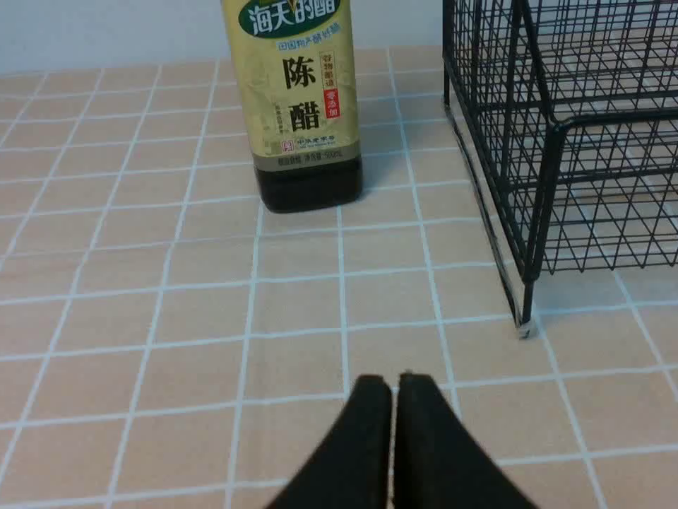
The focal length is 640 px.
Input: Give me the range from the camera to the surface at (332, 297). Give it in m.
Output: 0.329m.
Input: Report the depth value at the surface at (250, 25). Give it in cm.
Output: 30.6cm.
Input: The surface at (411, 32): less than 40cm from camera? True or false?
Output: False.
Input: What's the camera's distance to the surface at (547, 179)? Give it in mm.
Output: 239mm.
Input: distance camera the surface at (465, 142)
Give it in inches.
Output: 16.8in.
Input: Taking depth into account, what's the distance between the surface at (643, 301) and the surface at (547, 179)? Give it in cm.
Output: 11.2cm.
